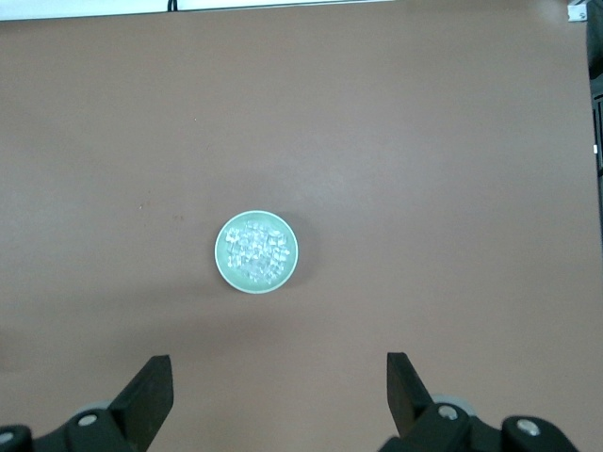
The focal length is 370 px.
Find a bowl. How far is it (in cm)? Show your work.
Pixel: (256, 244)
Opposite edges: (256, 210), (256, 293)
Apparent span = 293 − 210 = 83 px
Physical span ≈ 13.7 cm
Depth = focal length × physical span ÷ apparent span = 370 × 13.7 ÷ 83 = 61.1 cm
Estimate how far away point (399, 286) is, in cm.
66.1
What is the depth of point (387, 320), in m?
0.661
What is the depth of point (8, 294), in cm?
61.8
